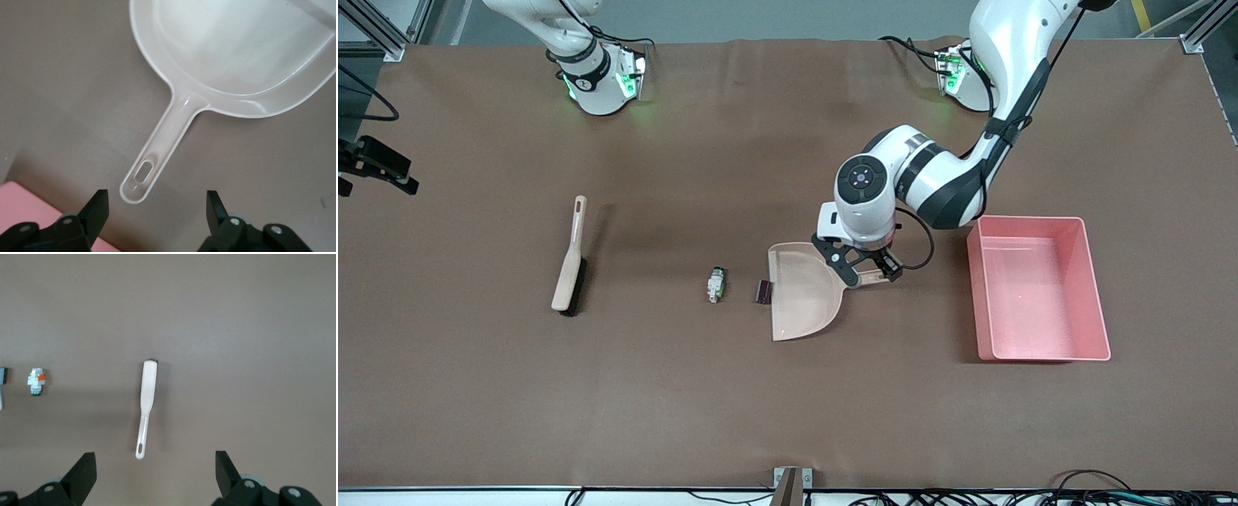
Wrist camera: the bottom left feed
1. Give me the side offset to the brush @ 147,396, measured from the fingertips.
4.8 centimetres left.
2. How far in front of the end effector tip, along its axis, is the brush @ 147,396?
41.9 centimetres.
